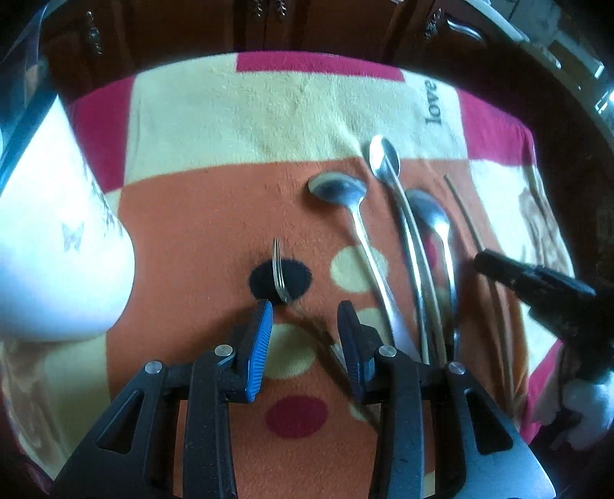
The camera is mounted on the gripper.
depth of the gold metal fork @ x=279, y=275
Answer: The range from the camera to the gold metal fork @ x=279, y=275 is 13.9 cm.
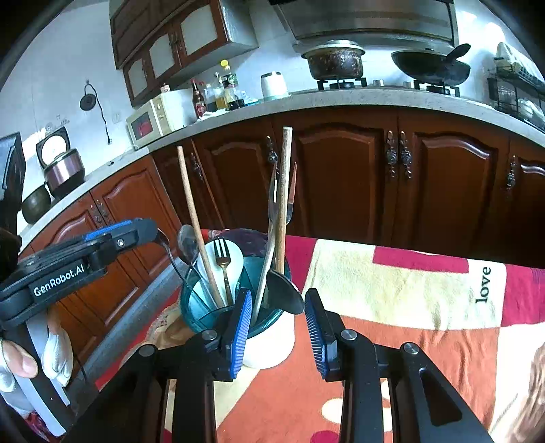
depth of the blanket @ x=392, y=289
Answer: The range from the camera to the blanket @ x=392, y=289 is 25.9 cm.
